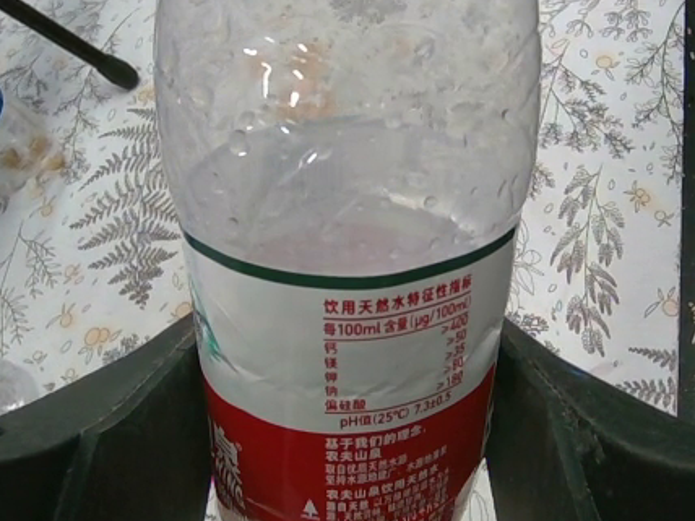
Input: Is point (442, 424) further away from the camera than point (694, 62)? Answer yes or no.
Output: no
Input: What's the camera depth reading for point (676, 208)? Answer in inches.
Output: around 13.2 in
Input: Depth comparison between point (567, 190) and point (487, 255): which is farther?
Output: point (567, 190)
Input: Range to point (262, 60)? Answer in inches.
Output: around 2.9 in
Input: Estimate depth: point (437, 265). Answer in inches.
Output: around 3.1 in
